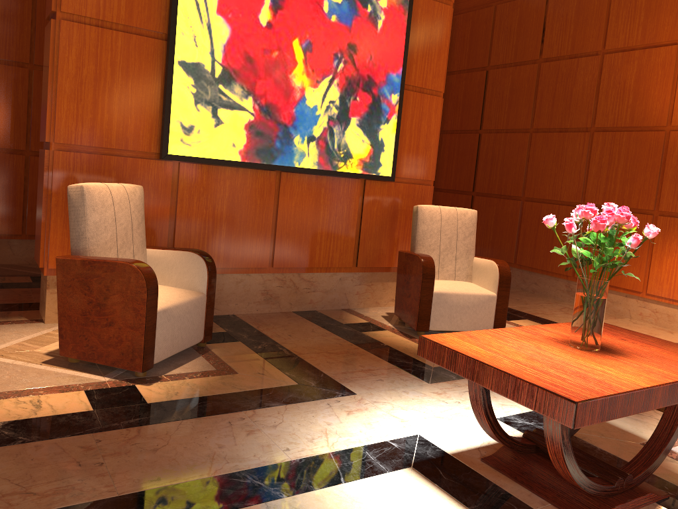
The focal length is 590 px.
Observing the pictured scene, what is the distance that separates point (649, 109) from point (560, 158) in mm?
1062

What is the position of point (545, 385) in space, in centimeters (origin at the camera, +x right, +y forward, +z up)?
(66, 187, -49)

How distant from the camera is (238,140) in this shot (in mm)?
4247

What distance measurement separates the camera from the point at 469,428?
2796mm

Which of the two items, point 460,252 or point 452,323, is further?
point 460,252

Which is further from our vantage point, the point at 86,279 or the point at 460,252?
the point at 460,252

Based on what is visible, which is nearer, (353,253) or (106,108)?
(106,108)

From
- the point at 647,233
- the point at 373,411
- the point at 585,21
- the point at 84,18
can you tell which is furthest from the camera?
the point at 585,21

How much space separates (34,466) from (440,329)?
116 inches

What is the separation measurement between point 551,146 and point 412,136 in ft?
7.48

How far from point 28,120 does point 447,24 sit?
3970 mm

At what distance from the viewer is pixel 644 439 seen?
2862 millimetres

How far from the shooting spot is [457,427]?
2.79 m

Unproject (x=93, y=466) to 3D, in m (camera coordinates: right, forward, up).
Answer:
(-0.89, 2.14, -0.86)

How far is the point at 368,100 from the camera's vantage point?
480 centimetres

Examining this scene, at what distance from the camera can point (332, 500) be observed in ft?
6.77

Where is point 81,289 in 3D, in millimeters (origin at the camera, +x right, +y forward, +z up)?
(-1343, 3056, -307)

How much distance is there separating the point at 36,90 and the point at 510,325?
15.8 feet

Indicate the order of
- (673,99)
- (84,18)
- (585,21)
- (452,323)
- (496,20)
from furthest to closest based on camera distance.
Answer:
(496,20), (585,21), (673,99), (452,323), (84,18)

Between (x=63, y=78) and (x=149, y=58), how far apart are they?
562 millimetres

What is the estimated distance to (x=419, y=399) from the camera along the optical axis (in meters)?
3.10

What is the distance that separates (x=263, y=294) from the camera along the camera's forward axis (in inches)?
182

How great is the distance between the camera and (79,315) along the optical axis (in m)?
3.07
